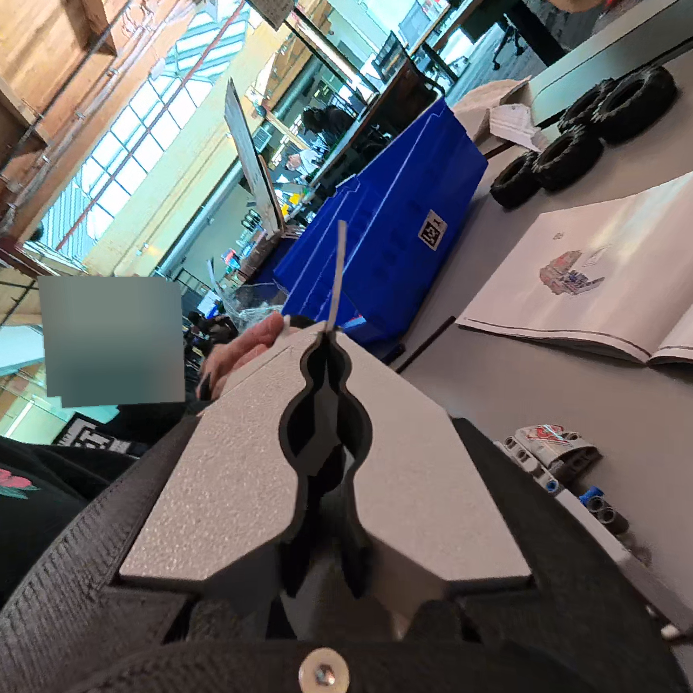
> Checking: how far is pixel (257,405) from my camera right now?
3.8 in
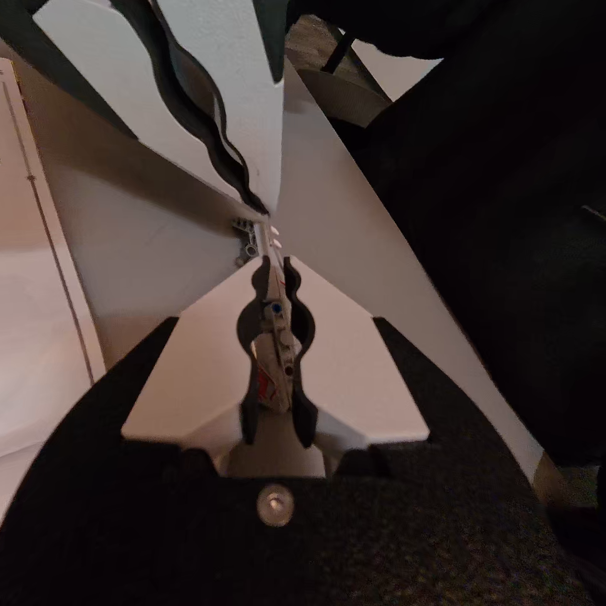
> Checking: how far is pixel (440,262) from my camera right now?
11.2 in
